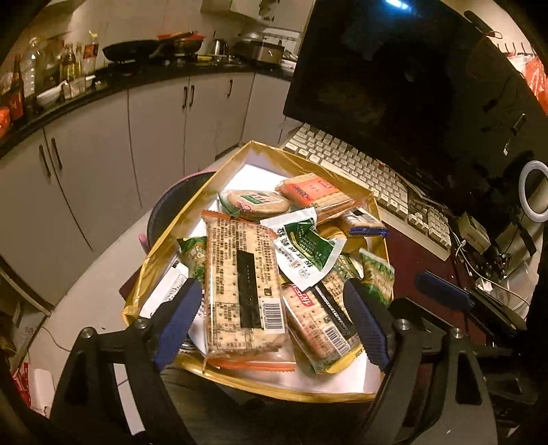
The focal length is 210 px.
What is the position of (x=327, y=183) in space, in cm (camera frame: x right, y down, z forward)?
(7.7, -5.7, 28.1)

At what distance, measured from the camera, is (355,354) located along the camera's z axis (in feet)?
0.49

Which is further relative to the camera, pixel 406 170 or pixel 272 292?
pixel 406 170

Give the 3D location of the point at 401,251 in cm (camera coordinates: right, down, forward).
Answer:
(22.1, 4.4, 30.8)

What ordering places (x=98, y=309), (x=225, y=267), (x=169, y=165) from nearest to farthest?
1. (x=225, y=267)
2. (x=98, y=309)
3. (x=169, y=165)

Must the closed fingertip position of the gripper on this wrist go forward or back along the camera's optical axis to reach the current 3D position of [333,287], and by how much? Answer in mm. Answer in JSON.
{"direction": "forward", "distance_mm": 53}

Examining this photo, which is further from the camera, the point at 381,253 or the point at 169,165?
the point at 169,165

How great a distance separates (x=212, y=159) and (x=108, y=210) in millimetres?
867

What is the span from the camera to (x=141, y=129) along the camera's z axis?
2.416 feet

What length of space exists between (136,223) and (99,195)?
0.36 m

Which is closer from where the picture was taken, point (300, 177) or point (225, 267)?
point (225, 267)

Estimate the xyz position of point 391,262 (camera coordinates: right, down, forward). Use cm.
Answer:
(18.5, 5.6, 28.3)

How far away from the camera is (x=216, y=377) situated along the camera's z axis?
0.11m

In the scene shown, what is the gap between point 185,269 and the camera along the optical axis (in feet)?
0.58

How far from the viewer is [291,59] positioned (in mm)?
1322

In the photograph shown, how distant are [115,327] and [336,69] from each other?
1162 millimetres

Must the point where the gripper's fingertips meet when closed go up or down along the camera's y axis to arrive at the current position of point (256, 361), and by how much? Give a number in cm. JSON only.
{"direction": "down", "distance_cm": 5.7}

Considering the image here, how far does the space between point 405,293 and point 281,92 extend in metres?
1.55

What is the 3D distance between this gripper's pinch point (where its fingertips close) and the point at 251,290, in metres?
0.02

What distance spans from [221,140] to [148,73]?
2.747 ft

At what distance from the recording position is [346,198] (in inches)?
9.75

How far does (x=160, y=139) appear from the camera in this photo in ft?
2.90

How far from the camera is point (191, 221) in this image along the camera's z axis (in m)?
0.21

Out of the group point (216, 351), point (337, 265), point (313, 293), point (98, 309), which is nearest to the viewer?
point (216, 351)

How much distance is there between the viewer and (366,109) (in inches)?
14.53

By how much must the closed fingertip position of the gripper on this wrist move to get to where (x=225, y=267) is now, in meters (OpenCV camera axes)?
(-0.033, -0.004, 0.017)

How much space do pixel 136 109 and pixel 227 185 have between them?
746mm
